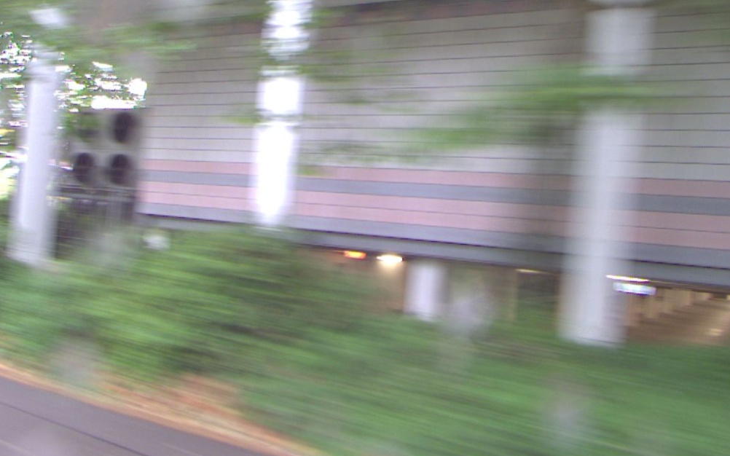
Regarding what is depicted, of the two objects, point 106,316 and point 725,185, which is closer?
point 106,316

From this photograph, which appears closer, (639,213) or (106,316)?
(106,316)

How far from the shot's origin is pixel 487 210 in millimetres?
12978

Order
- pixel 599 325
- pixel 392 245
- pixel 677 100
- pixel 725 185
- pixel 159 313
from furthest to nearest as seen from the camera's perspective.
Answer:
1. pixel 392 245
2. pixel 725 185
3. pixel 599 325
4. pixel 159 313
5. pixel 677 100

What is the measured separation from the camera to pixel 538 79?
446cm

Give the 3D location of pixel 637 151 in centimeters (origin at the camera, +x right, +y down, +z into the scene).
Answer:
(434, -118, 1176)

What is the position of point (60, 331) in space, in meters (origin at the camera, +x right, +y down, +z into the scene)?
(-2.53, 0.82, 5.84)

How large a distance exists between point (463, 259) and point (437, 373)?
868 centimetres

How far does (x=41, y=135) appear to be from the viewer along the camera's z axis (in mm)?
13048

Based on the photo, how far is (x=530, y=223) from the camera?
17.5ft

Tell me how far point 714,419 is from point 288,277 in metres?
3.21

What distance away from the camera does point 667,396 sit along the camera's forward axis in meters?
4.47

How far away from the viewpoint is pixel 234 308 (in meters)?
5.42

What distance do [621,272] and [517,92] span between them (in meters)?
9.02

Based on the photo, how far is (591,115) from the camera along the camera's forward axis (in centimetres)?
380

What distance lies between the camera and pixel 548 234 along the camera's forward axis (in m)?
5.28

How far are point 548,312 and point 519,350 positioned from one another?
36cm

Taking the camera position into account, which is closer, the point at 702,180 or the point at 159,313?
the point at 159,313

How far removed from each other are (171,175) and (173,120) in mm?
1245

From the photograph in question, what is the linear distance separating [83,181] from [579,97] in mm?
18943

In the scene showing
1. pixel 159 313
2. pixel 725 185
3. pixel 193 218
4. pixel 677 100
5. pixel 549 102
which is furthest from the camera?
pixel 193 218

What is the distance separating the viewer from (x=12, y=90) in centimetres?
2341

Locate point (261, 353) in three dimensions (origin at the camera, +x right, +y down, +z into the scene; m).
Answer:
(-0.79, 0.91, 5.36)
